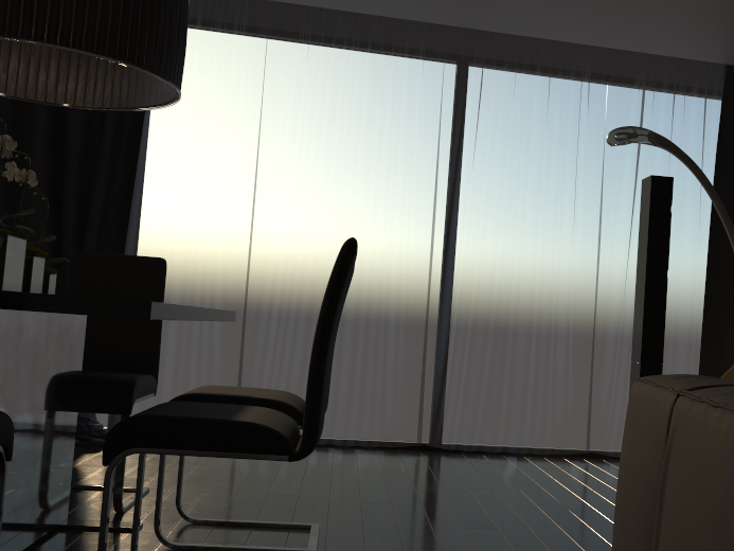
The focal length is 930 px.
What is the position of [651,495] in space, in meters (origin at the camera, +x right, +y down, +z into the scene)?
(0.59, 0.46, 1.90)

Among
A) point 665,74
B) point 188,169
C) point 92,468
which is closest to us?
point 92,468

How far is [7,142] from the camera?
112 inches

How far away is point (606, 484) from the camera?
15.7 feet

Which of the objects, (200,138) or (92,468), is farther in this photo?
(200,138)

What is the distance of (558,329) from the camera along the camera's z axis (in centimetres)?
587

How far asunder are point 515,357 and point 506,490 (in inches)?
58.9

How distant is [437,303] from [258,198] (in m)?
1.26

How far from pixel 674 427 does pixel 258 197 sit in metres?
4.14

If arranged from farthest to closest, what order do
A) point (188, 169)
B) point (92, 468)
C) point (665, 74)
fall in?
point (665, 74) > point (188, 169) > point (92, 468)

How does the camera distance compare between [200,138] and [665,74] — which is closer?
[200,138]

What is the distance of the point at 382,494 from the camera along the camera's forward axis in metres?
4.16

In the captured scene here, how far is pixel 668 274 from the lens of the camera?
19.5 ft

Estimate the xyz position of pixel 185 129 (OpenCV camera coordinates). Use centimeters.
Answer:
(-105, -85, 559)

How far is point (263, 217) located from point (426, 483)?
199 cm

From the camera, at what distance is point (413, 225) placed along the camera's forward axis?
18.9ft

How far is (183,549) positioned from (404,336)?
114 inches

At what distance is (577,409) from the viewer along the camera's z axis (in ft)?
19.2

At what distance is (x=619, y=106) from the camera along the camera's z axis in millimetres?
5960

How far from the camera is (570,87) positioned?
5942 millimetres

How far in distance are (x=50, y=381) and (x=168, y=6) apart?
1193 millimetres

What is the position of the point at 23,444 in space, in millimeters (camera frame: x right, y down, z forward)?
(-975, 483, 2781)
